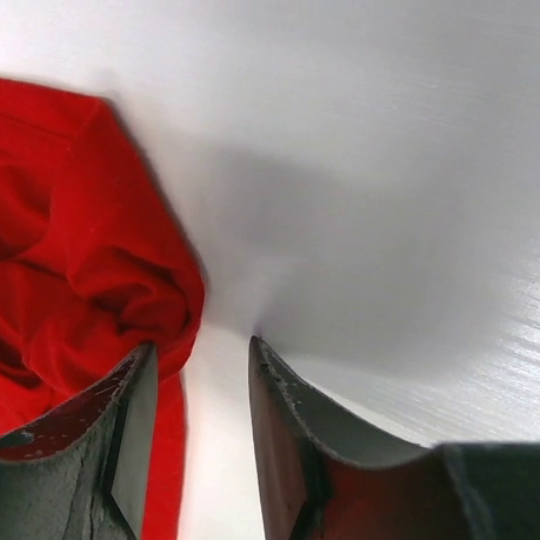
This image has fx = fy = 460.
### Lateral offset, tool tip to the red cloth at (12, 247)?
8.1 centimetres to the left

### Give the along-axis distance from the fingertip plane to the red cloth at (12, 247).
roughly 5.6 centimetres

